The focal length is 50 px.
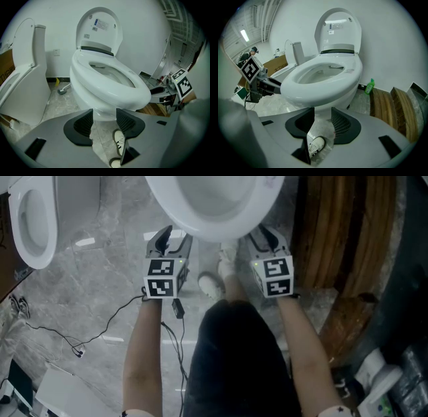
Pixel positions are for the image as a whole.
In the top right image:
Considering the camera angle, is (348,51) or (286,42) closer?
(348,51)

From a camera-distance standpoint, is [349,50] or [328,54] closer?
[349,50]

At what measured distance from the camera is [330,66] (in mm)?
417

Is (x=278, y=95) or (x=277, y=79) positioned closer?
(x=277, y=79)

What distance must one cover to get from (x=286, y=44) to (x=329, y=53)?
73.3 centimetres

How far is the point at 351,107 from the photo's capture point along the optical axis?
18.44 inches

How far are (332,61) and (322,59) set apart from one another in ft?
0.311

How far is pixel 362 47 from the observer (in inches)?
14.27

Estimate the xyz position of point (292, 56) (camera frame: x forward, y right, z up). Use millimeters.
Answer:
(583, -436, 383)

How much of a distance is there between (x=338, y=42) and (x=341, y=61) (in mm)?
240

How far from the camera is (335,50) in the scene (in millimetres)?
365

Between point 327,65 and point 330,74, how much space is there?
13.0 centimetres

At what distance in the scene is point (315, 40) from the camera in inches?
15.97

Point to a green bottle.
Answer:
(369, 86)

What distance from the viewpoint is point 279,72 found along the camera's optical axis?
64.8 cm

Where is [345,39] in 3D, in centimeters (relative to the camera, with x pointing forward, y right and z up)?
(33.5, 19.8, 38.5)

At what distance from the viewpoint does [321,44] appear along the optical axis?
44.9 cm

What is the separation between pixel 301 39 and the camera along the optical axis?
27.13 inches
